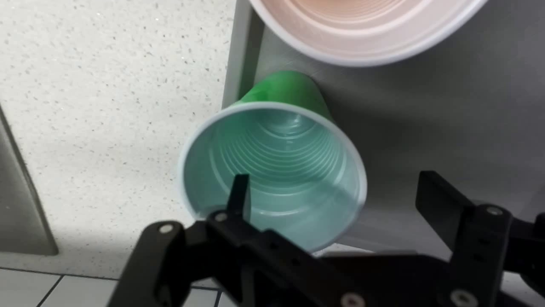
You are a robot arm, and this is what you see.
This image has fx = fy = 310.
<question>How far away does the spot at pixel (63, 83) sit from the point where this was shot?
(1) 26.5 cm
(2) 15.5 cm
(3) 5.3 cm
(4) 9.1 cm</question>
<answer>1</answer>
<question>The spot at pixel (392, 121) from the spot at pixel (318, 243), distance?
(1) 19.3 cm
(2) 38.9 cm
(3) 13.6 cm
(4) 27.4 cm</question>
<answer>3</answer>
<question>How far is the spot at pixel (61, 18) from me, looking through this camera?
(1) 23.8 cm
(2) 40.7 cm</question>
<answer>1</answer>
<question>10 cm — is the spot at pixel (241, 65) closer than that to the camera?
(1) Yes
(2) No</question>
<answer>2</answer>
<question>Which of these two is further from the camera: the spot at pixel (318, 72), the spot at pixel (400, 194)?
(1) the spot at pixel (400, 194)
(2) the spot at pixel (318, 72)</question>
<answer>1</answer>
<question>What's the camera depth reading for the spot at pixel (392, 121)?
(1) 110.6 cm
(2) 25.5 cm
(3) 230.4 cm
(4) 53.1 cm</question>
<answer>2</answer>
